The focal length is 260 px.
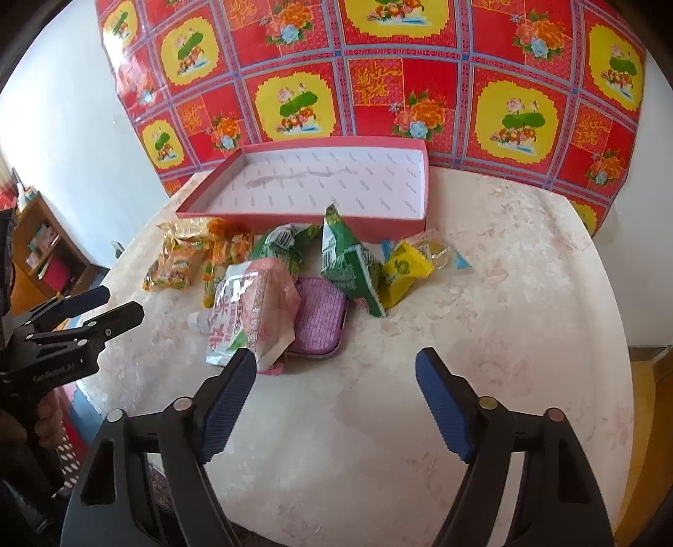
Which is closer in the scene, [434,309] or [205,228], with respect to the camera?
[434,309]

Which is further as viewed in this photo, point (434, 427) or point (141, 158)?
point (141, 158)

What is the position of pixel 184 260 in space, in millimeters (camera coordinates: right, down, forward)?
(-148, -21, 218)

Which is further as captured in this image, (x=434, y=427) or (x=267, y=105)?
(x=267, y=105)

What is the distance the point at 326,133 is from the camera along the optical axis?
0.316 meters

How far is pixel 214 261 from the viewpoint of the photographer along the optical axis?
20.8 cm

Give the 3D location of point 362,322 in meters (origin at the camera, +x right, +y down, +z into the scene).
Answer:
(0.018, 0.029, 0.180)

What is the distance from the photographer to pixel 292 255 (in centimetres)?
19.5

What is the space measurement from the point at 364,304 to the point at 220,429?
0.415 feet

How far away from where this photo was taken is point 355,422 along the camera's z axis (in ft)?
0.455

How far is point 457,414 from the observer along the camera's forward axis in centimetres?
6.8

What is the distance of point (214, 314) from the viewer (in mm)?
166

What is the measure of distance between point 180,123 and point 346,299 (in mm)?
425

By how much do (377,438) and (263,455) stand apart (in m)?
0.072

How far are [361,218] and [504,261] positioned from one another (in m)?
0.132

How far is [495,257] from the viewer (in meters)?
0.197

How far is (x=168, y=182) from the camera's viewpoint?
44.6 centimetres

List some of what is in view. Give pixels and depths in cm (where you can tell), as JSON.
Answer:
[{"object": "purple case", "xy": [319, 314], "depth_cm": 16.8}, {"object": "shallow pink box", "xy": [295, 216], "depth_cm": 21.7}, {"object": "yellow packet", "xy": [403, 270], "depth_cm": 16.8}, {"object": "pink-white drink pouch", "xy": [248, 311], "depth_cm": 14.8}, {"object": "wooden shelf", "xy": [45, 248]}]
